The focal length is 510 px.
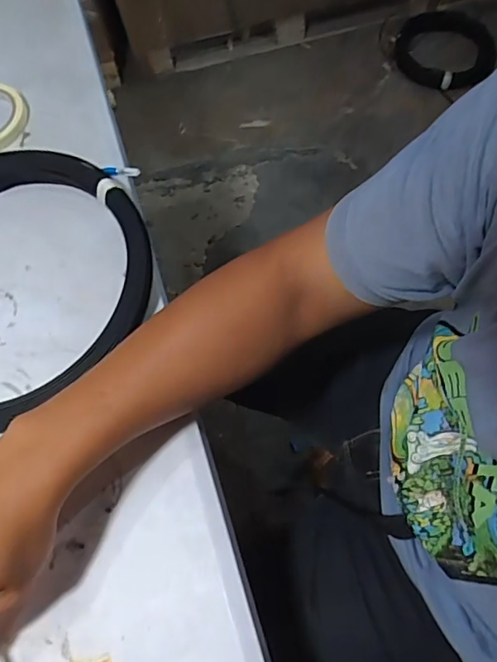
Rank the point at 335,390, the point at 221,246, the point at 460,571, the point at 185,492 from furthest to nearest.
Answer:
the point at 221,246 > the point at 335,390 > the point at 185,492 > the point at 460,571

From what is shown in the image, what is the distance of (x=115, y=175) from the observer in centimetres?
53.5

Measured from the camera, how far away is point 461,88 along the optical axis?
147.4 cm

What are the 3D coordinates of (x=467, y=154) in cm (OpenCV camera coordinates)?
(12.2, -9.8, 28.3)

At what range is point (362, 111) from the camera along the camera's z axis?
1.484 m

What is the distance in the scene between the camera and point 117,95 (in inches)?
61.25

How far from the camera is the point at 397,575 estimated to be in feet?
1.564

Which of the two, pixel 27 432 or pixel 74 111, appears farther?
pixel 74 111

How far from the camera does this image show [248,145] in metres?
1.453

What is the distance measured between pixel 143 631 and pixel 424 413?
26.9 centimetres

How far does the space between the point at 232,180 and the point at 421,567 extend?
1157mm

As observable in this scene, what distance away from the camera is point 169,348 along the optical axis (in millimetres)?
371

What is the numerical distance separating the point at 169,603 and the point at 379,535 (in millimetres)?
203

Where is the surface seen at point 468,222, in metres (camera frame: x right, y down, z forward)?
(0.127, -0.063, 0.293)

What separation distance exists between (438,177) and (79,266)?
13.47 inches

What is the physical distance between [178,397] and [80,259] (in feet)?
0.677

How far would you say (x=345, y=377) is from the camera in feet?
2.034

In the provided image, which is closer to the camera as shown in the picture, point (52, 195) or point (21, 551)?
point (21, 551)

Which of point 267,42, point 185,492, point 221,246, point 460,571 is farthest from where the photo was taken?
point 267,42

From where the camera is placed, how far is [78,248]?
50.2 cm

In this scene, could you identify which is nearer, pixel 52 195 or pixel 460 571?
pixel 460 571

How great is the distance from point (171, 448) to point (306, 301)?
0.531ft

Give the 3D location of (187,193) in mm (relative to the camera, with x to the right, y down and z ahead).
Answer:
(-170, -381, 1413)
